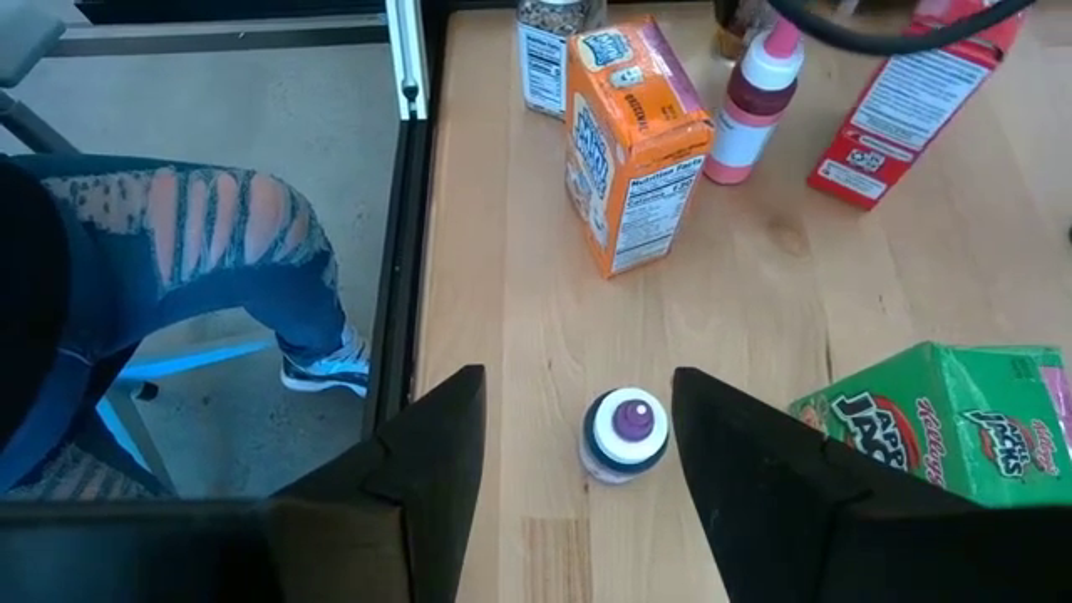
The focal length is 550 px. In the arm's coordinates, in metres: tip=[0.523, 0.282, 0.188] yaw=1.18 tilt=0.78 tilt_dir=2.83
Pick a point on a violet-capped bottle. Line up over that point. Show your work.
Violet-capped bottle: pixel (628, 426)
Going straight down, the gripper lands at: (585, 478)
Error right in the image ≈ 0.015 m
Error up in the image ≈ 0.011 m
Image right, in the arm's axes = (cos(yaw), sin(yaw)) = (cos(1.18), sin(1.18)) = (0.381, 0.925)
Image up, in the arm's axes = (-sin(yaw), cos(yaw)) = (-0.925, 0.381)
Move = error right * image right + error up * image up = 0.015 * (0.381, 0.925) + 0.011 * (-0.925, 0.381) = (-0.004, 0.018) m
Target = tip + move = (0.523, 0.282) + (-0.004, 0.018) = (0.519, 0.300) m
Distance to move = sqrt((-0.004)^2 + 0.018^2) = 0.018 m
Lined up before moving (within 0.02 m)? 0.018 < 0.02, so yes
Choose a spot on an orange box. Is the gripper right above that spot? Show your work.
Orange box: pixel (633, 143)
Going straight down, the gripper lands at: (585, 478)
Error right in the image ≈ 0.023 m
Error up in the image ≈ 0.119 m
Image right, in the arm's axes = (cos(yaw), sin(yaw)) = (cos(1.18), sin(1.18)) = (0.381, 0.925)
Image up, in the arm's axes = (-sin(yaw), cos(yaw)) = (-0.925, 0.381)
Move = error right * image right + error up * image up = 0.023 * (0.381, 0.925) + 0.119 * (-0.925, 0.381) = (-0.101, 0.067) m
Target = tip + move = (0.523, 0.282) + (-0.101, 0.067) = (0.422, 0.349) m
Distance to move = sqrt((-0.101)^2 + 0.067^2) = 0.121 m
Lined up (within 0.02 m)? 0.121 >= 0.02, so no
